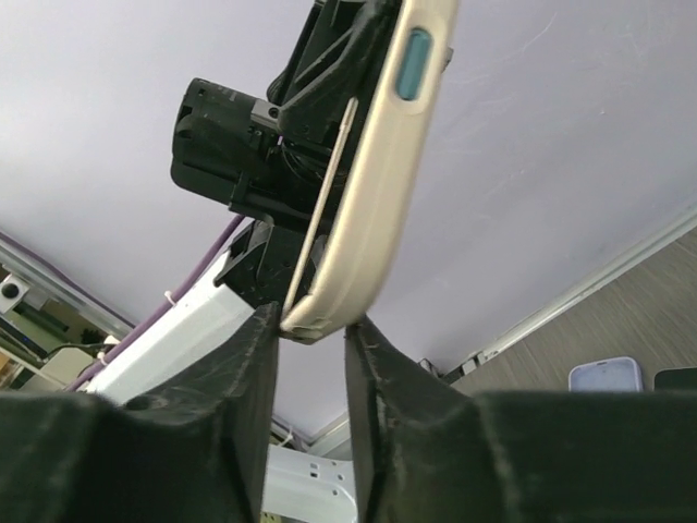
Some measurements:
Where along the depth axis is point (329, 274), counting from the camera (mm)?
The depth is 89 mm.

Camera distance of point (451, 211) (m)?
I'd say 0.680 m.

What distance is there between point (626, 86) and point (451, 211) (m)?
Approximately 0.259 m.

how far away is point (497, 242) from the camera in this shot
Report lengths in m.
Maybe 0.706 m.

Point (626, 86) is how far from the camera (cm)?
Looks like 60.1 cm.

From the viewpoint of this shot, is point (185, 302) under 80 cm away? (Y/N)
Y

